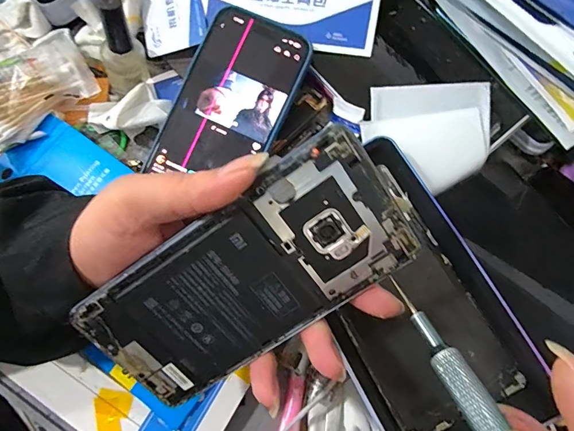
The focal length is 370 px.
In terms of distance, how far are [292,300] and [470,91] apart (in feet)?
0.647

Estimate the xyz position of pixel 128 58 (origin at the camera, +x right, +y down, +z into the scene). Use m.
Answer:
(-0.122, -0.120, 0.287)

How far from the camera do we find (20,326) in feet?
0.604

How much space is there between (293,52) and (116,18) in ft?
0.416

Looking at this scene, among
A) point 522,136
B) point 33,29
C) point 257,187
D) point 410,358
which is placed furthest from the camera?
point 33,29

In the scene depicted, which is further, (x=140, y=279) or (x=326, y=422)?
(x=326, y=422)

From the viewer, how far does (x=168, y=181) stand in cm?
15.7

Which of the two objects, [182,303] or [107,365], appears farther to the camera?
[107,365]

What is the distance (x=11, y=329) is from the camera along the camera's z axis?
0.185 meters

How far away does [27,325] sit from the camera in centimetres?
18.5

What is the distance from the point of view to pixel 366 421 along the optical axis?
239 millimetres

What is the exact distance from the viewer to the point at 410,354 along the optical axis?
0.225 meters

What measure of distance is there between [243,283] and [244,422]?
0.123 m

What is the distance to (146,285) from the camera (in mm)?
173

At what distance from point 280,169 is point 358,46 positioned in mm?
182

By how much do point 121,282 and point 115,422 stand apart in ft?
0.406

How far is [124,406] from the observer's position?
241 millimetres

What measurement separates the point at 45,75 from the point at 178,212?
0.701 ft

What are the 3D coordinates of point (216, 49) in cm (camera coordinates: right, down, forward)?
(-5.3, -12.6, 28.2)

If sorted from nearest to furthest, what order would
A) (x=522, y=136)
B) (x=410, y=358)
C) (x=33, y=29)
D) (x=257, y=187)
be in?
1. (x=257, y=187)
2. (x=410, y=358)
3. (x=522, y=136)
4. (x=33, y=29)

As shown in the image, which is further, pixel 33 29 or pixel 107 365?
pixel 33 29

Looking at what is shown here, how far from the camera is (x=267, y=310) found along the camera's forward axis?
182 millimetres

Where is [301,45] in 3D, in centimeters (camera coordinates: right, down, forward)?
(1.1, -12.7, 28.0)
